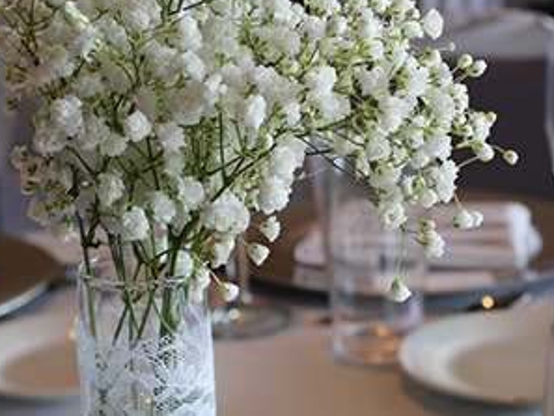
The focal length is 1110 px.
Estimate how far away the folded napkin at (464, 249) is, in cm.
130.9
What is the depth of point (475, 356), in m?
1.049
